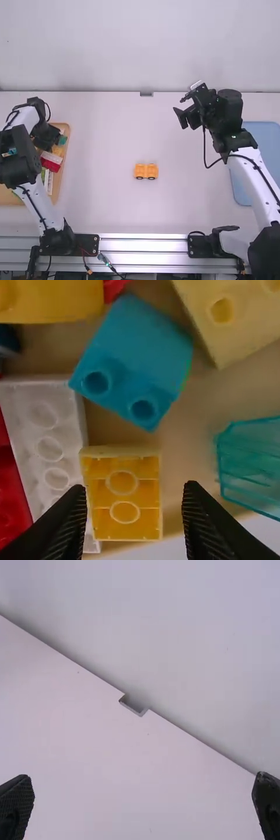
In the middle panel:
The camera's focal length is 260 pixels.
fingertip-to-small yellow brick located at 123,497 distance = 0.017 meters
